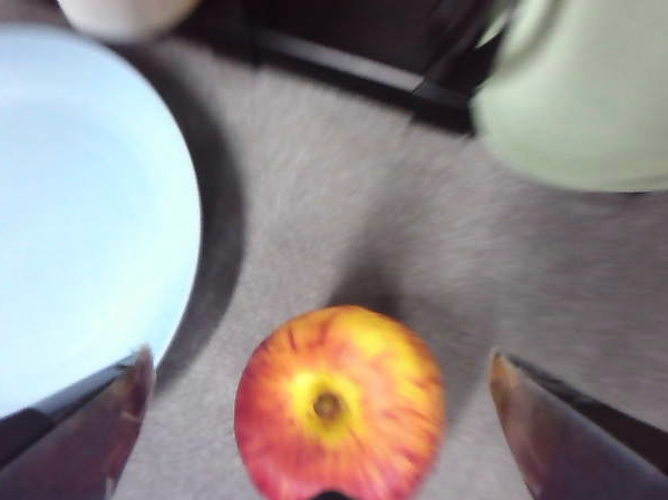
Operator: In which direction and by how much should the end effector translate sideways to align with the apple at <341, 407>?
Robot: Approximately 6 mm right.
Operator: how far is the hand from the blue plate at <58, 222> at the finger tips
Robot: Roughly 169 mm.
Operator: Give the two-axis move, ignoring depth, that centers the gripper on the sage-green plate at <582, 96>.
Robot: Needs 93 mm right and 64 mm up to point at the sage-green plate at <582, 96>.
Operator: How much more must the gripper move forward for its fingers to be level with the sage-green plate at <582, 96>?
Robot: Around 74 mm to go.
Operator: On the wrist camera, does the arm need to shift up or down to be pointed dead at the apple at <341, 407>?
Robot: Camera frame says down.
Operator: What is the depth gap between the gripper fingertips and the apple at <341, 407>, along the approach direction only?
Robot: The apple at <341, 407> is 12 mm ahead.
